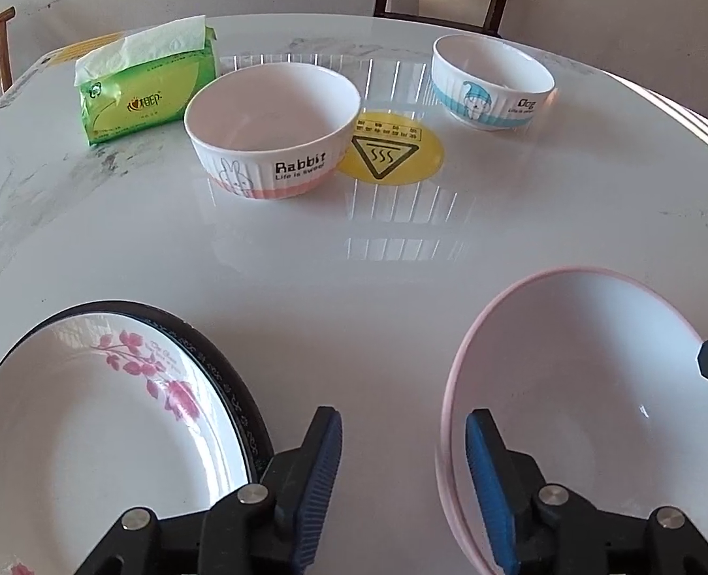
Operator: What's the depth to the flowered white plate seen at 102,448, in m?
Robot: 0.164 m.
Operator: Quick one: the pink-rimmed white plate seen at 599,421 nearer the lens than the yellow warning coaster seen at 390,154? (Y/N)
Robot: Y.
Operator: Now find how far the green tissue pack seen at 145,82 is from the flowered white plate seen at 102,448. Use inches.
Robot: 11.0 in.
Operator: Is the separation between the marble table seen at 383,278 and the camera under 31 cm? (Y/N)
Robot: Y.
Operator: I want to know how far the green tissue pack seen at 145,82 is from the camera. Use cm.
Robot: 27.5 cm.
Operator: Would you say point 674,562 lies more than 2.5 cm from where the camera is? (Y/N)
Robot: Y.
